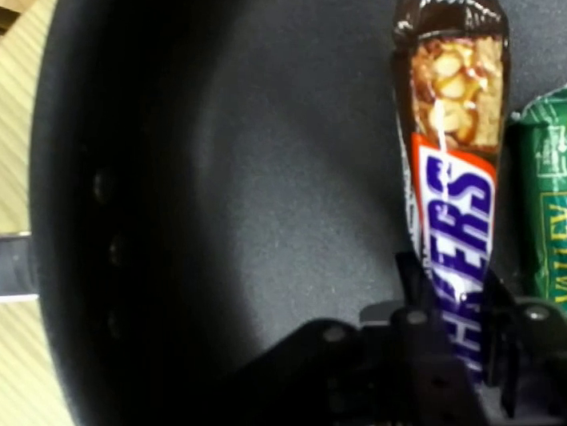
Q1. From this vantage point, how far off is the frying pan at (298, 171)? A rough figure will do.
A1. 19 centimetres or so.

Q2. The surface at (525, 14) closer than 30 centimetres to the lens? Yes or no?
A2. yes

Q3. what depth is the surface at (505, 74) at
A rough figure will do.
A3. Roughly 14 centimetres from the viewpoint.

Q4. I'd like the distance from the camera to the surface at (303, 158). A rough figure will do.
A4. About 19 centimetres.

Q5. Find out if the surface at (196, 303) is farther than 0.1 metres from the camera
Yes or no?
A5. yes

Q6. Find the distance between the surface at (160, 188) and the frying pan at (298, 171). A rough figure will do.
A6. It comes to 4 centimetres.

